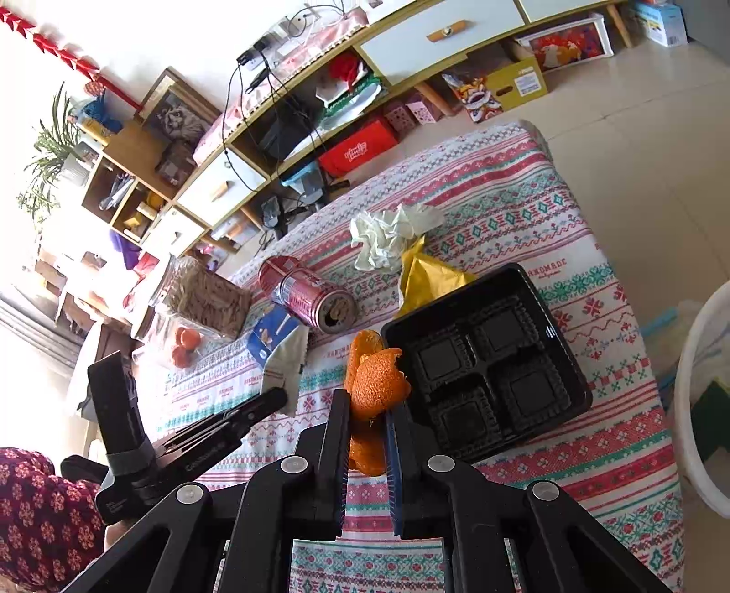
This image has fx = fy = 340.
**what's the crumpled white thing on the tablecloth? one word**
tissue

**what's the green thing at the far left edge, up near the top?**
a potted plant

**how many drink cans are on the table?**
one can

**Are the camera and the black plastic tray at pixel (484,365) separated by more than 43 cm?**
No.

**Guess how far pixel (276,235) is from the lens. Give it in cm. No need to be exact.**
117 cm.

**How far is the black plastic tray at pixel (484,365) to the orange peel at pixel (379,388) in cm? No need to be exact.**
15 cm.

